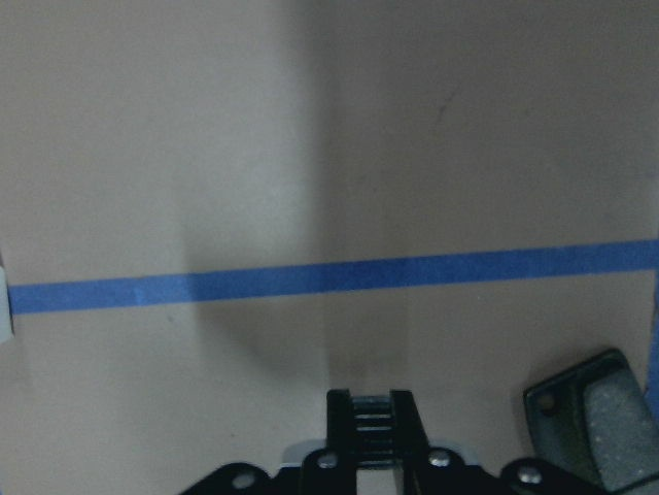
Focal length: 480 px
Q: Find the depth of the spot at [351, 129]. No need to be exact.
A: I'd say 0.14 meters.
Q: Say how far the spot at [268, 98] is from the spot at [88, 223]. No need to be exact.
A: ~0.07 meters
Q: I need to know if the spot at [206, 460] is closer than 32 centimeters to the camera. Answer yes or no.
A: Yes
